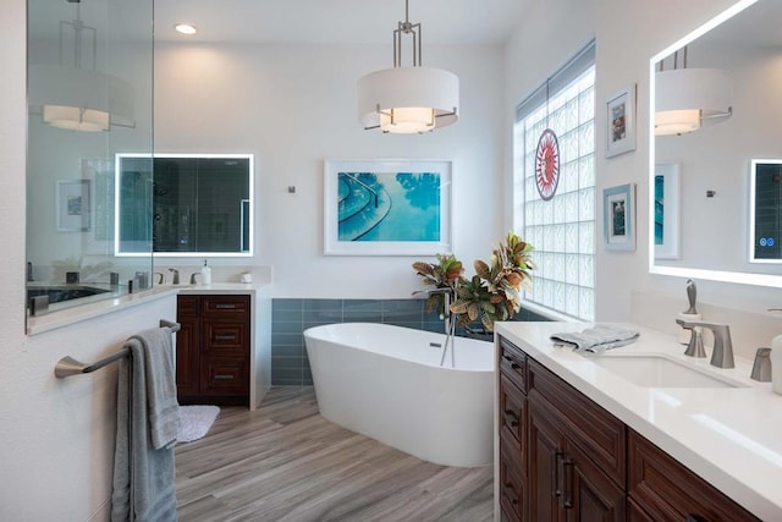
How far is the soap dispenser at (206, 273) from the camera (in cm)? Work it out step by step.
Edges: (204, 259), (207, 285)
True size ~ 22.3 cm
Size in the image = sqrt((207 - 204)**2 + (285 - 259)**2) = 26 px
Focal length ~ 440 px
Distance = focal length * true size / size in the image = 440 * 22.3 / 26 = 377.4 cm
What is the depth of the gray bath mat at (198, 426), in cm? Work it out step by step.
Edges: (178, 410), (220, 410)
True size ~ 30.8 cm
Size in the image = 220 - 178 = 42 px
Distance = focal length * true size / size in the image = 440 * 30.8 / 42 = 322.7 cm
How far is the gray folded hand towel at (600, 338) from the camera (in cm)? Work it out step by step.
Edges: (558, 345), (635, 329)
True size ~ 27.6 cm
Size in the image = sqrt((635 - 558)**2 + (345 - 329)**2) = 79 px
Distance = focal length * true size / size in the image = 440 * 27.6 / 79 = 153.7 cm
